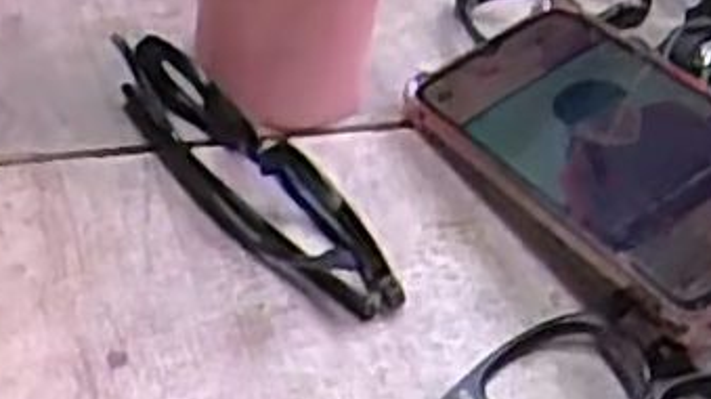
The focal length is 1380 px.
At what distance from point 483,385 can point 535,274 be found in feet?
0.191

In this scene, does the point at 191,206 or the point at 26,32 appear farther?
the point at 26,32

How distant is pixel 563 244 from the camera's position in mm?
450

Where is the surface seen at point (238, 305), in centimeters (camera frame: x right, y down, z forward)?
(-3.6, 3.3, 42.8)

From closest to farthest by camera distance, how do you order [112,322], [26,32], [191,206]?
[112,322] → [191,206] → [26,32]

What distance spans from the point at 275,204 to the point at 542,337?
0.333 feet

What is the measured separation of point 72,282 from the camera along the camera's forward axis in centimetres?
42.8

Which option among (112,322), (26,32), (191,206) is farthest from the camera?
(26,32)

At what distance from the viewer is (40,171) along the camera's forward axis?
0.464 meters

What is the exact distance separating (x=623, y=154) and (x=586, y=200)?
0.072 feet

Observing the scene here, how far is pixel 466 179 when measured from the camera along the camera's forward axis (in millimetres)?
489

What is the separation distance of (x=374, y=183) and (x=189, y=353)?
0.108 m

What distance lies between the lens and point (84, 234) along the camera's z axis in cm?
44.5

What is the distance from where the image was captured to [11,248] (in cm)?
43.7

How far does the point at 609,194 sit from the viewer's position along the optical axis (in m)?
0.453

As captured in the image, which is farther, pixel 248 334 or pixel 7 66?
pixel 7 66

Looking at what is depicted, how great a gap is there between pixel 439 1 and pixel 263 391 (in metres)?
0.245

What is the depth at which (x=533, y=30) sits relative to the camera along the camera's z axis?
522 mm

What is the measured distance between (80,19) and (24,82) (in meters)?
0.050

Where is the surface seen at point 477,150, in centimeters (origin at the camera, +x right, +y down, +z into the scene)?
(4.3, -1.7, 48.5)

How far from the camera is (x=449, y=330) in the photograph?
0.432 meters

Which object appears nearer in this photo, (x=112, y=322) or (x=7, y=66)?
(x=112, y=322)

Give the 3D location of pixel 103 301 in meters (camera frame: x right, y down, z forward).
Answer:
(-0.077, 0.031, 0.422)
